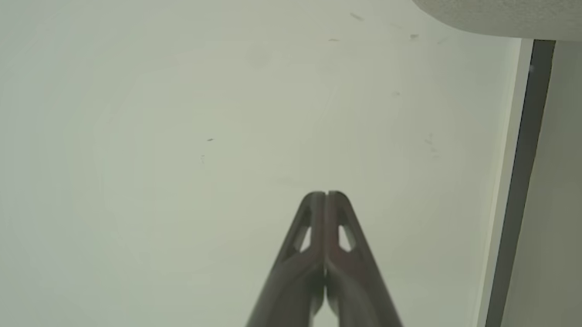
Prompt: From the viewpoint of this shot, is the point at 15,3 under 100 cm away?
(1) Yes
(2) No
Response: (1)

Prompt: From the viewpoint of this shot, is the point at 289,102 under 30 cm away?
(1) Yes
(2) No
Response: (2)

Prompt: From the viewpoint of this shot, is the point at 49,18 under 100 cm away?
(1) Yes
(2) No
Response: (1)

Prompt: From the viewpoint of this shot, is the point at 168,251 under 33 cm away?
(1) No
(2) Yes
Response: (1)

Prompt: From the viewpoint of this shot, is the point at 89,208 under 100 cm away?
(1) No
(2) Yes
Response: (2)

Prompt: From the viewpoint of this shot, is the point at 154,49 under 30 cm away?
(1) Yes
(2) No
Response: (2)

